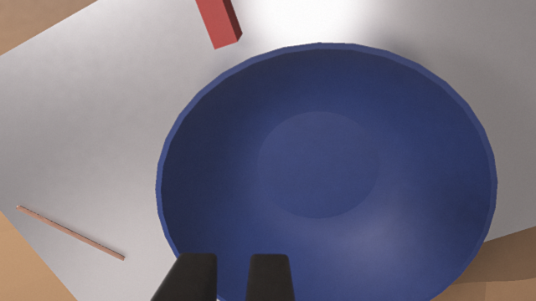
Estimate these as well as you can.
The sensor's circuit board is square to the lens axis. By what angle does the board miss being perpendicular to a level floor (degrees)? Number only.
64
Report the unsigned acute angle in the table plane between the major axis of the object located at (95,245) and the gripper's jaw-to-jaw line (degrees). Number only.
30
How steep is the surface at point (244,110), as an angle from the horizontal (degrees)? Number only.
43
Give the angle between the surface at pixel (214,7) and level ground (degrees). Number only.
0
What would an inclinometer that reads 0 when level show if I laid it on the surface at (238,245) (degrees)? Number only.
51
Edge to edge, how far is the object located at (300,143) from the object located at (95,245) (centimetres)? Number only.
9
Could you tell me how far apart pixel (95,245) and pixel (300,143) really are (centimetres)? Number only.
17
